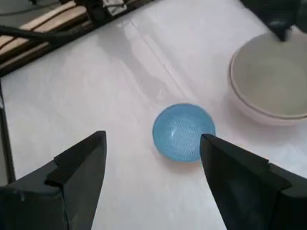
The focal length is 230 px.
To line up with the cream-pink bowl seen at (x=260, y=112), the gripper must shift right.
Depth-wise, along the approach, the cream-pink bowl seen at (x=260, y=112) lies in front of the fingers by 28.6 centimetres.
